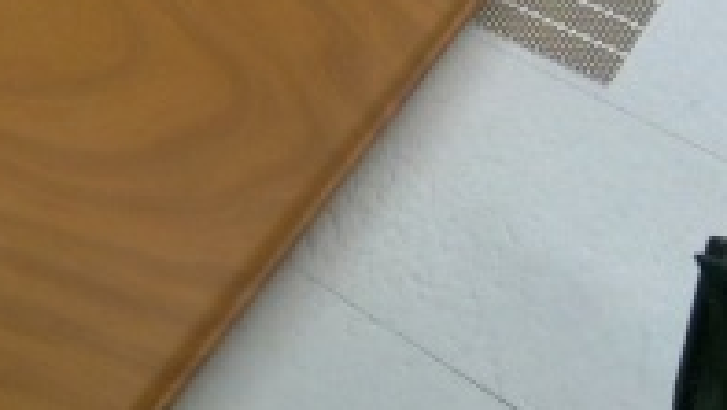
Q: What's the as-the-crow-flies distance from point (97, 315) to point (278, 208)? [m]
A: About 0.051 meters, straight-line.
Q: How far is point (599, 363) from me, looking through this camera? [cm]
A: I'd say 19.4 centimeters.
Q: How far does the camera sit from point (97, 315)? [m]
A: I'd estimate 0.177 meters.
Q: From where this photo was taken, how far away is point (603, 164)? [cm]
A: Looks like 22.4 centimeters.
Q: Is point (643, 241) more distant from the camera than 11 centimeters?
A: yep
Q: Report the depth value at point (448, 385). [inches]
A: 7.3 inches.
